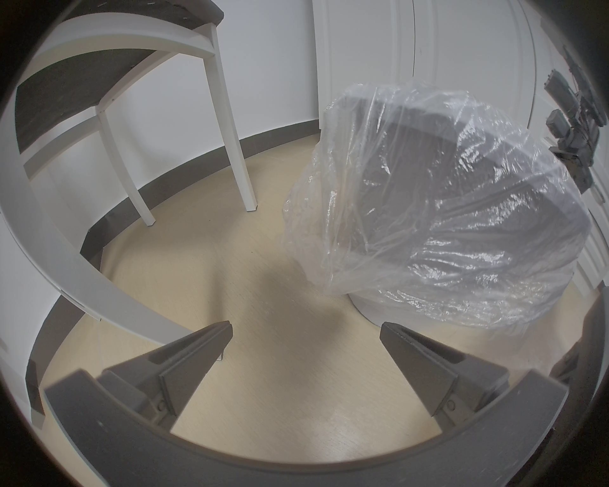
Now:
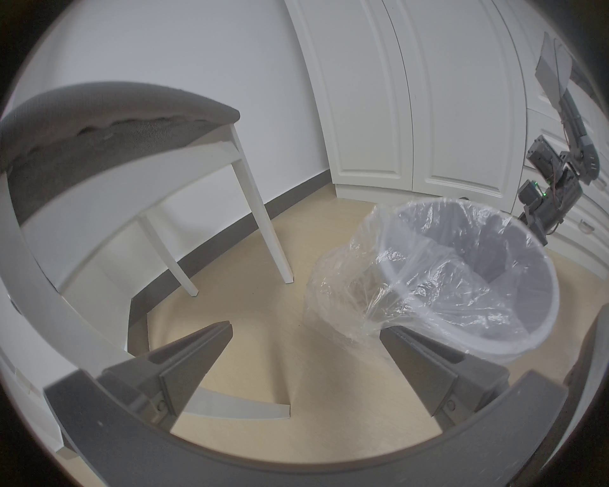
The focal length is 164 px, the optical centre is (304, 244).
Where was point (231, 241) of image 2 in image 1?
[199, 174]
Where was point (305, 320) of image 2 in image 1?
[260, 247]
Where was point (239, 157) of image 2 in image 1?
[213, 52]
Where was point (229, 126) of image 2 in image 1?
[210, 25]
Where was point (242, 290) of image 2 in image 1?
[199, 218]
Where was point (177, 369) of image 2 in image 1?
on the gripper
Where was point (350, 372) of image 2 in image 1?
[303, 310]
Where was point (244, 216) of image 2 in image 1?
[216, 148]
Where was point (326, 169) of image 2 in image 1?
[316, 118]
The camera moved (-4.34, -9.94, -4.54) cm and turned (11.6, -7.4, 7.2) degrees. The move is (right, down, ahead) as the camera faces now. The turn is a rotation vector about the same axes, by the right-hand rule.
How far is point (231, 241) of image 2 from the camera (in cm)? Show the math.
Match in image 1: (199, 174)
Lens distortion: too large to triangulate
Depth ≈ 71.5 cm
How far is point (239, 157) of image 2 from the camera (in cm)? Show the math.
Match in image 1: (213, 52)
Lens distortion: too large to triangulate
Depth ≈ 26.6 cm
